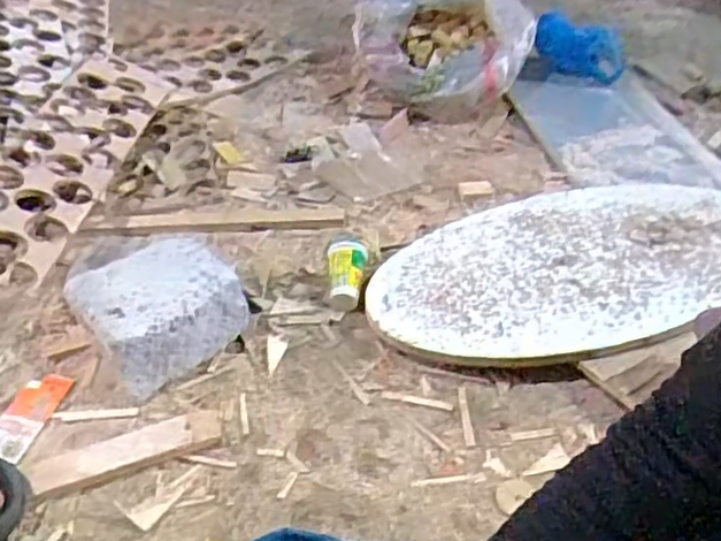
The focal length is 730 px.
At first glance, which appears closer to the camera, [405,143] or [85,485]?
[85,485]

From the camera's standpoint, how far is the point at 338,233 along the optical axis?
3.870ft

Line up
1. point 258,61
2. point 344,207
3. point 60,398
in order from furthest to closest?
point 258,61 > point 344,207 > point 60,398

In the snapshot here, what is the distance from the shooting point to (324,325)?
3.341 ft

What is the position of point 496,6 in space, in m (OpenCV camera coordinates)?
(0.288, -0.560, 1.550)

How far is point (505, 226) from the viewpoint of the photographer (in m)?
1.113

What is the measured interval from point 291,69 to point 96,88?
1.484ft

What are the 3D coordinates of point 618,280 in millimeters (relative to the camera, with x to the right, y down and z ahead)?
(356, 13, 1010)

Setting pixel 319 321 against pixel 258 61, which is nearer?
pixel 319 321

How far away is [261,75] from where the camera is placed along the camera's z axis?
1.598 m

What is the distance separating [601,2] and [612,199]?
0.835 meters

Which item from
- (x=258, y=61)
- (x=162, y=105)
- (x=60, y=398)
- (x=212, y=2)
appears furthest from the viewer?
(x=212, y=2)

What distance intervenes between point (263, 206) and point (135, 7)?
0.882 metres

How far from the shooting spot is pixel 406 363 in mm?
942

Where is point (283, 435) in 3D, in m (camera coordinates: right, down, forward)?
(-0.091, 0.194, 0.857)

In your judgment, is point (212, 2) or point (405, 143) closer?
point (405, 143)

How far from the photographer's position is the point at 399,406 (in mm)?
896

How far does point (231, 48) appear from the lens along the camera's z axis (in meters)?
1.674

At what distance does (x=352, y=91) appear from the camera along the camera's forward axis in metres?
1.544

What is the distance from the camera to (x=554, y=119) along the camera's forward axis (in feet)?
4.807

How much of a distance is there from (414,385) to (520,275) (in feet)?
0.760

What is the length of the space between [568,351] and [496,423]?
130 millimetres

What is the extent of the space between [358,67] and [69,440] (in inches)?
40.56
